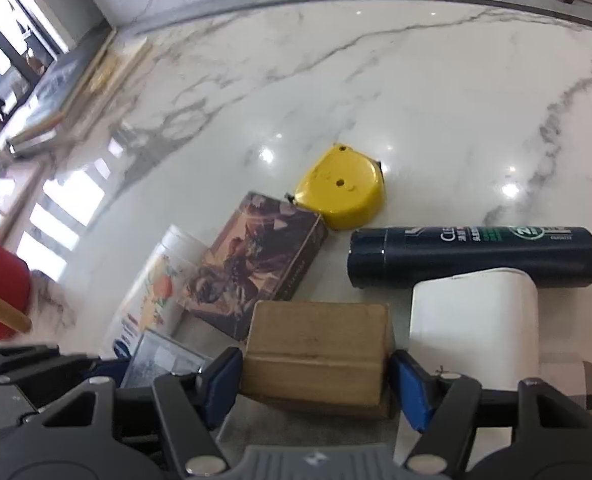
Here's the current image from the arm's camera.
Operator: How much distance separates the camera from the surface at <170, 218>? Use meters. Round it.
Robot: 0.29 m.
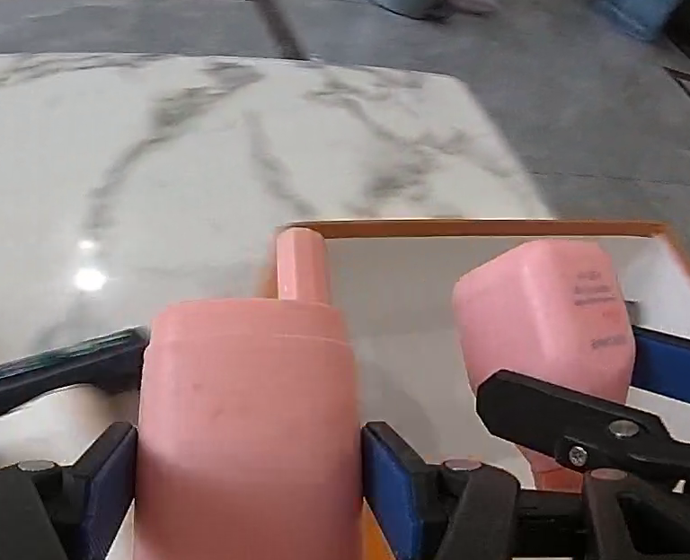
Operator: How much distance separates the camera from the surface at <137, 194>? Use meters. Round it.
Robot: 0.44 m.
